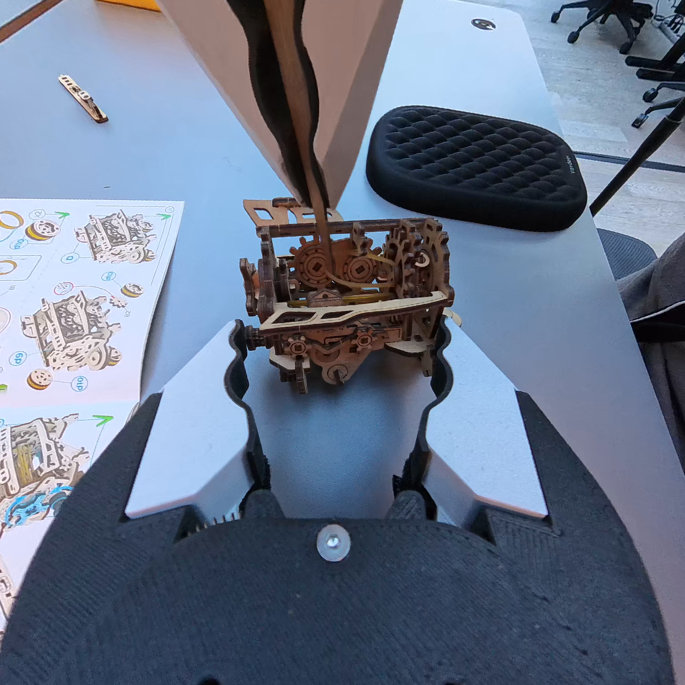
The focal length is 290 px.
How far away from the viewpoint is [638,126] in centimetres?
174.0

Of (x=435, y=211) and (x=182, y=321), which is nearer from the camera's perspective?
(x=182, y=321)

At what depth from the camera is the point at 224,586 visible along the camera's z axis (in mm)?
45

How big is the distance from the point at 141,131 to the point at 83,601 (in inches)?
12.93

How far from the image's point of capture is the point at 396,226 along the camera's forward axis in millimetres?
132

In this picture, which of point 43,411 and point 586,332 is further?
point 586,332

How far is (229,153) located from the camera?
0.803 feet

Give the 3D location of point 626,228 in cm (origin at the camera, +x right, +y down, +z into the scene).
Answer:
(133.9, -53.8, 135.6)

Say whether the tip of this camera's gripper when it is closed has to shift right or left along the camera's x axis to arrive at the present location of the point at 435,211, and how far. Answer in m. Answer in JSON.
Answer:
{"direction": "right", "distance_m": 0.075}

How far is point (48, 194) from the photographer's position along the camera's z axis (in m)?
0.208

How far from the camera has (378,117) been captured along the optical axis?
285 mm

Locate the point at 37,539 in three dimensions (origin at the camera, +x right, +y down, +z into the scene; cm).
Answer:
(-12.7, 8.2, 12.0)

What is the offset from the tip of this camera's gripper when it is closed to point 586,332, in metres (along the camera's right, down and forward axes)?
(0.165, 0.008, 0.041)

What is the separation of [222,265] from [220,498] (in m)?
0.165

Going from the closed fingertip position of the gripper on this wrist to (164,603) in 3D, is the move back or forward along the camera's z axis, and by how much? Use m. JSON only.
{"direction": "back", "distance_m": 0.109}

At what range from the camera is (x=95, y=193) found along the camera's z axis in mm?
213

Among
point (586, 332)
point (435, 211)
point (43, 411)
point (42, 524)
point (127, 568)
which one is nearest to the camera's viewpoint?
point (127, 568)

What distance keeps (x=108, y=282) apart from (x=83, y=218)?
0.214ft

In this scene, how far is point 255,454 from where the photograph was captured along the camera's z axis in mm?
73

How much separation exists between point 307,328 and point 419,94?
34.9cm

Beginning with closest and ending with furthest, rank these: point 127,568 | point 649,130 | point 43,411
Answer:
point 127,568 → point 43,411 → point 649,130

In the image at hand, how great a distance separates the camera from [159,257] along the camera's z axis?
191mm

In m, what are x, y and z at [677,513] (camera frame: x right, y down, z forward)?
(0.174, 0.089, 0.149)

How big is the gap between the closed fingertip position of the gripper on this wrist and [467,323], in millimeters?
91

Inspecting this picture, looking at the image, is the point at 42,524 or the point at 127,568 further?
the point at 42,524

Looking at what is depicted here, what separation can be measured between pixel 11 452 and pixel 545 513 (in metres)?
0.206

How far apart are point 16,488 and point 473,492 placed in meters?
0.185
